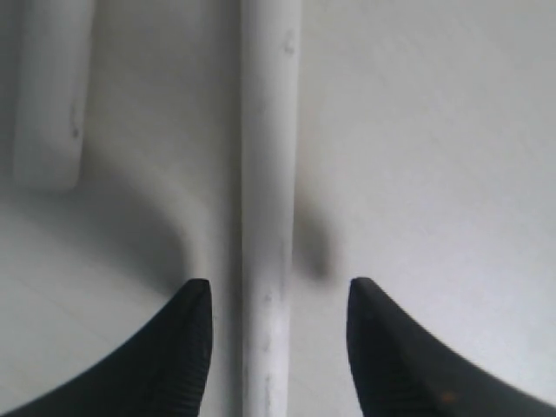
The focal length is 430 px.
(1) Any idea how far the point at [340, 148] is from the outer drumstick at pixel [269, 174]? Answer in cm. Round it.
Solution: 2 cm
(2) Any idea how far the point at [340, 374] is from the point at [323, 321]? Answer in cm. Round it.
Solution: 2 cm
(3) Any idea how far the point at [290, 351] is from the point at [547, 35]? Answer in cm. Round it.
Solution: 11 cm
